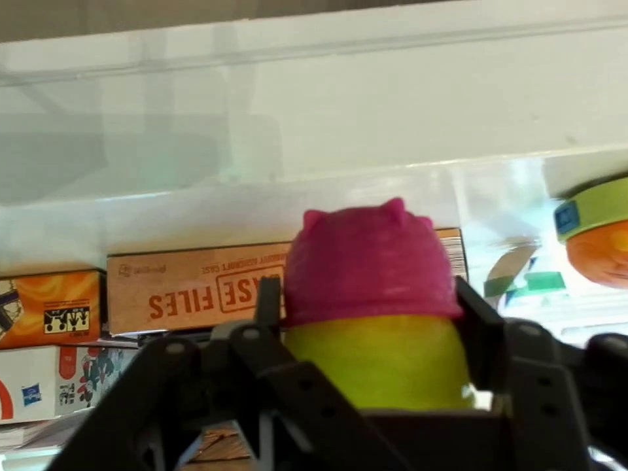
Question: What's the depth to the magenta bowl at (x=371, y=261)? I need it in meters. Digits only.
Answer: 0.138

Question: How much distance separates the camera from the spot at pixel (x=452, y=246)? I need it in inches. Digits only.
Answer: 13.9

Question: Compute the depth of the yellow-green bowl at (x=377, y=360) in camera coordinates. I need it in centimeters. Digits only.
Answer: 12.9

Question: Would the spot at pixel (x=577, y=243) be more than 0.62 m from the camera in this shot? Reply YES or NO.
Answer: NO

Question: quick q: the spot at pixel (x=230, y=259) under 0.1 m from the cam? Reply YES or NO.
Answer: NO

